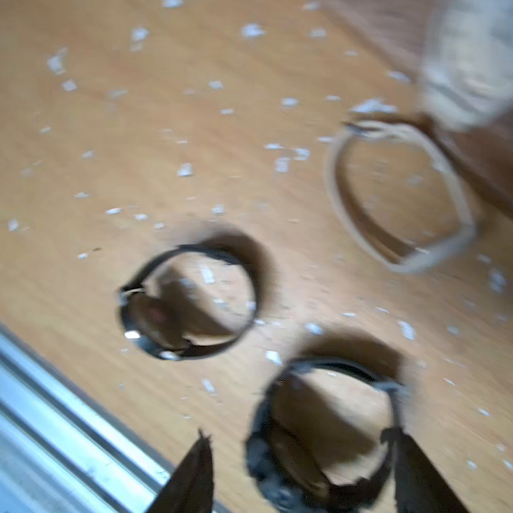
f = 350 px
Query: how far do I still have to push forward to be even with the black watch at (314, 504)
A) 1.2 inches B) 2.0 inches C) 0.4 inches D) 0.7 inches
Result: A
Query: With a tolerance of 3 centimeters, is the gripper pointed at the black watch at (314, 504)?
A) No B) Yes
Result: A
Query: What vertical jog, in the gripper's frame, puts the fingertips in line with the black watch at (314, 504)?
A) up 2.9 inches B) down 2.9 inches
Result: B
